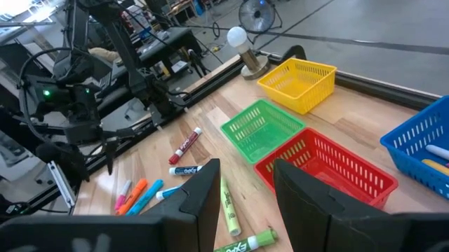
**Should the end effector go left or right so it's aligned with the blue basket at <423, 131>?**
right

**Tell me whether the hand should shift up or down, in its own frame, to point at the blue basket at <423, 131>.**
down

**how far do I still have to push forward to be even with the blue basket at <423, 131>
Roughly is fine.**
18 centimetres

